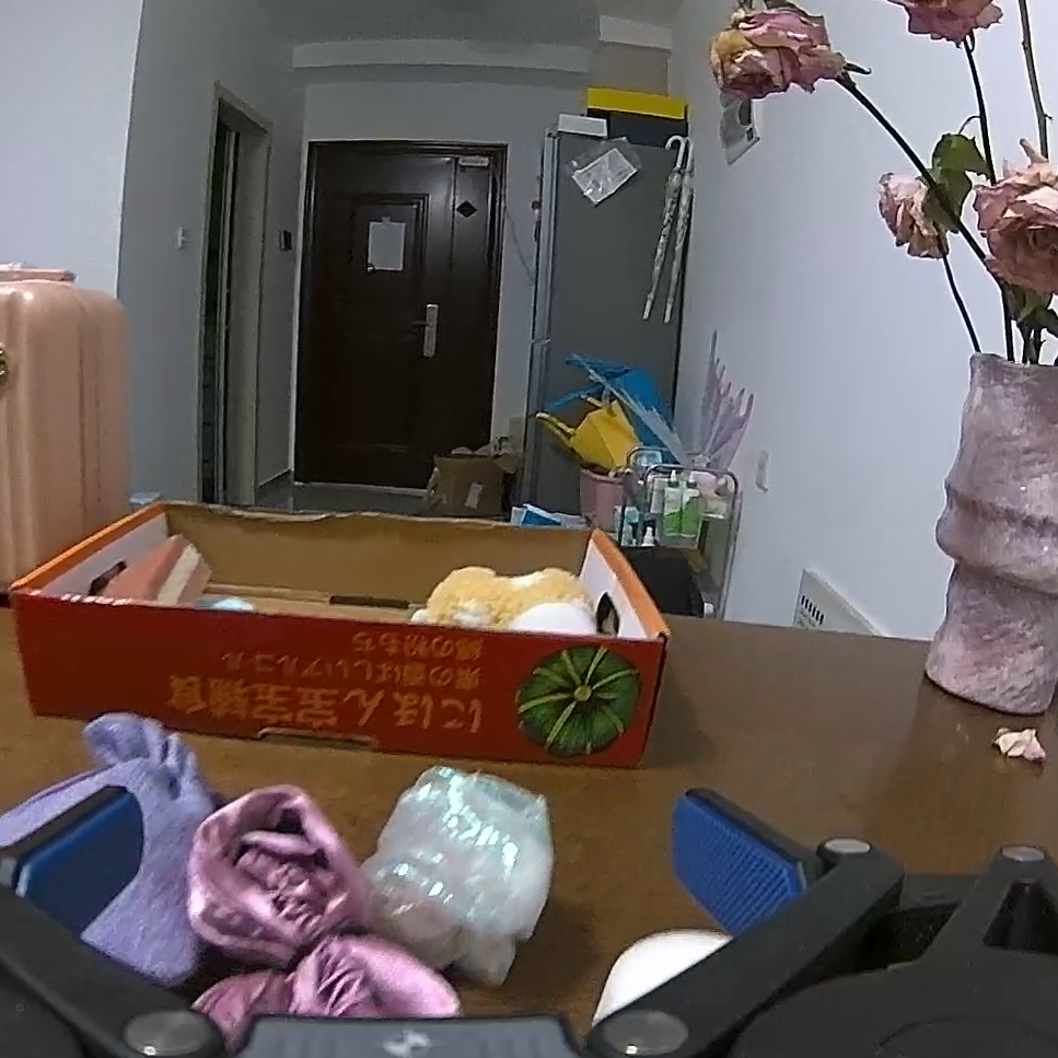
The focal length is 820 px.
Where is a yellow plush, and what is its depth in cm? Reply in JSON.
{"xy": [502, 596], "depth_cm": 47.9}
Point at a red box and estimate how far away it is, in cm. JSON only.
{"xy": [344, 678], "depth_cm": 37.7}
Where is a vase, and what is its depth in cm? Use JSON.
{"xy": [1027, 536], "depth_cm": 41.4}
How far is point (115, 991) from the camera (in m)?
0.061
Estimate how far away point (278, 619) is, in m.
0.369
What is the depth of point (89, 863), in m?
0.106
